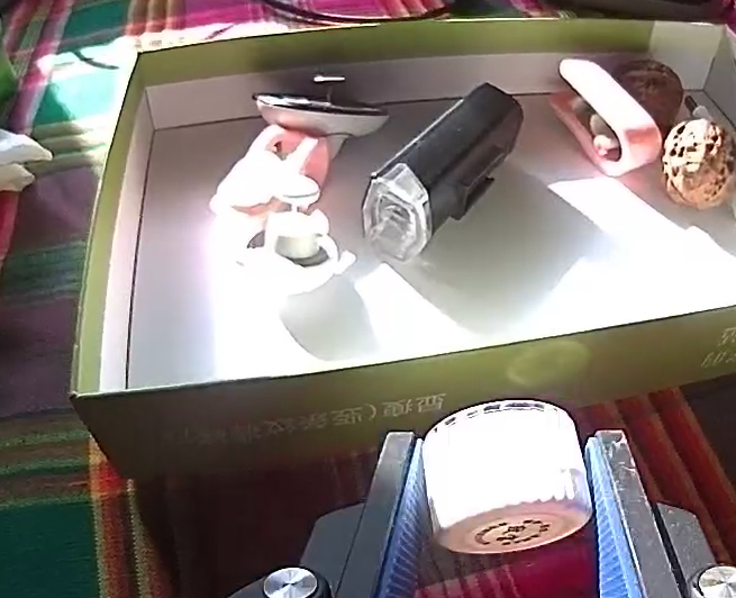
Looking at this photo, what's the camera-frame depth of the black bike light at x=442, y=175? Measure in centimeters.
19.6 cm
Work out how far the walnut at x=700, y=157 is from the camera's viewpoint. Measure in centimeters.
20.5 cm
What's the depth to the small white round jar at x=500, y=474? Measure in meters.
0.104 m
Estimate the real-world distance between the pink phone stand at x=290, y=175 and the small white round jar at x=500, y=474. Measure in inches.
4.8 in
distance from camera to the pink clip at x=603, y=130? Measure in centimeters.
23.6 cm
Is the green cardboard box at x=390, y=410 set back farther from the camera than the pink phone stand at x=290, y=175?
no
